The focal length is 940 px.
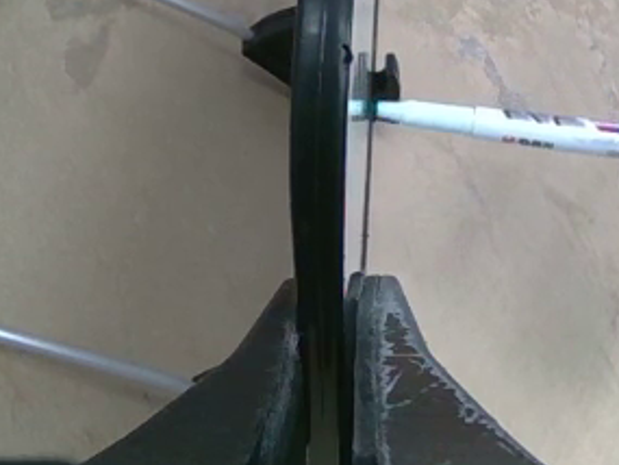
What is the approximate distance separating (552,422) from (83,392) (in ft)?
0.652

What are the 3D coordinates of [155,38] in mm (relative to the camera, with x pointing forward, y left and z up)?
(358, 58, 75)

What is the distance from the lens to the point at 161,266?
0.310 m

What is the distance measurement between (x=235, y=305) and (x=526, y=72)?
0.272m

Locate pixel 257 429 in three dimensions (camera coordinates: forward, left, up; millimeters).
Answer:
(88, 4, -18)

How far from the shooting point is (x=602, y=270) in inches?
18.15

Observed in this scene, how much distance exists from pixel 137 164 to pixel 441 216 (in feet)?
0.474

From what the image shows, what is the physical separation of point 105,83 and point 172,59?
0.035m

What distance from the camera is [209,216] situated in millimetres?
331

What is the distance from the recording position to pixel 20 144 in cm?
30.1

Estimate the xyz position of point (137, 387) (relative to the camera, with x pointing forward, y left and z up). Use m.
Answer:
(0.284, 0.049, -0.044)

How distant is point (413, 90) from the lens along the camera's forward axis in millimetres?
444

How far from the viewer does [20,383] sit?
0.867ft

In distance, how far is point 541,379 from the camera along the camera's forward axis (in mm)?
393

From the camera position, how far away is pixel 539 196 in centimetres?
46.1

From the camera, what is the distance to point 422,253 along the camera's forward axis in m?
0.388

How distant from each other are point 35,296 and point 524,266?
229 millimetres
